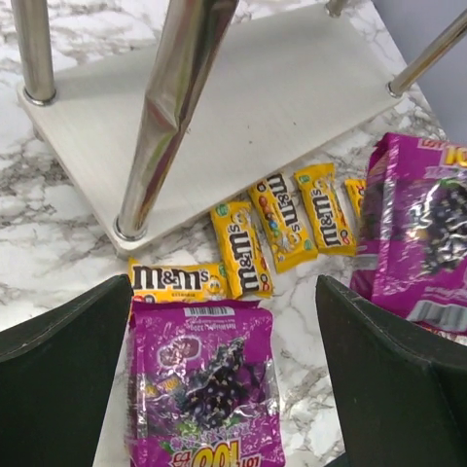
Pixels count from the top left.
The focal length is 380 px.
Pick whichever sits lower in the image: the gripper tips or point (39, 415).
point (39, 415)
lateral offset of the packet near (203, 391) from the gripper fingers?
0.9 inches left
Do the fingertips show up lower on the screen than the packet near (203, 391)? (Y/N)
N
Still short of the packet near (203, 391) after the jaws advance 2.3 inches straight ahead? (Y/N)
N
